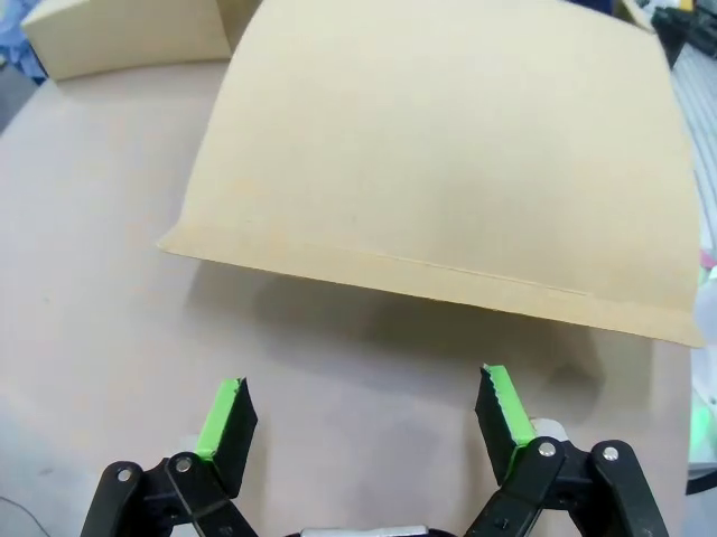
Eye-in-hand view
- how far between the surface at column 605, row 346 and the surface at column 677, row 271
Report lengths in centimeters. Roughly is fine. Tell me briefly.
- Roughly 5 centimeters in a straight line.
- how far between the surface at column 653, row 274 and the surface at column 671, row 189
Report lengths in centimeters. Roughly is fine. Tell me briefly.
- Roughly 5 centimeters in a straight line.
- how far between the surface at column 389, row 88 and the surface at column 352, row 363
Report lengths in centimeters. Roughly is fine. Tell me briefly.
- Roughly 13 centimeters in a straight line.
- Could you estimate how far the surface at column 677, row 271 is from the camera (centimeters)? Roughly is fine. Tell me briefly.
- Close to 14 centimeters.
